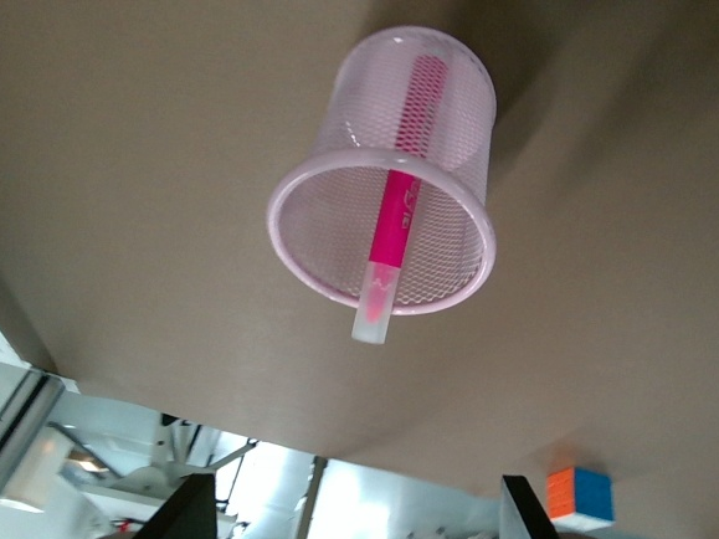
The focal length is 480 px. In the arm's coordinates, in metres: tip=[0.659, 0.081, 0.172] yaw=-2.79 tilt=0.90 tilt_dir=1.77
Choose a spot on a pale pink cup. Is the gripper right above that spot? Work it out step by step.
Pale pink cup: at (442, 149)
Going straight down, the gripper lands at: (399, 291)
Error right in the image: about 0.012 m
Error up in the image: about 0.065 m
Image right, in the arm's axes = (cos(yaw), sin(yaw)) = (cos(-2.79), sin(-2.79)) = (-0.939, -0.344)
Image up, in the arm's axes = (-sin(yaw), cos(yaw)) = (0.344, -0.939)
Move = error right * image right + error up * image up = 0.012 * (-0.939, -0.344) + 0.065 * (0.344, -0.939) = (0.011, -0.065) m
New position = tip + move = (0.659, 0.081) + (0.011, -0.065) = (0.670, 0.016) m
Length of the move = sqrt(0.011^2 + (-0.065)^2) = 0.066 m
Lined up (within 0.02 m)? 0.066 >= 0.02, so no
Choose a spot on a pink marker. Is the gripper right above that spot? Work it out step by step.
Pink marker: at (397, 215)
Going straight down, the gripper lands at: (399, 291)
Error right in the image: about -0.005 m
Error up in the image: about 0.021 m
Image right, in the arm's axes = (cos(yaw), sin(yaw)) = (cos(-2.79), sin(-2.79)) = (-0.939, -0.344)
Image up, in the arm's axes = (-sin(yaw), cos(yaw)) = (0.344, -0.939)
Move = error right * image right + error up * image up = -0.005 * (-0.939, -0.344) + 0.021 * (0.344, -0.939) = (0.012, -0.018) m
New position = tip + move = (0.659, 0.081) + (0.012, -0.018) = (0.671, 0.063) m
Length of the move = sqrt(0.012^2 + (-0.018)^2) = 0.022 m
Lined up (within 0.02 m)? 0.022 >= 0.02, so no
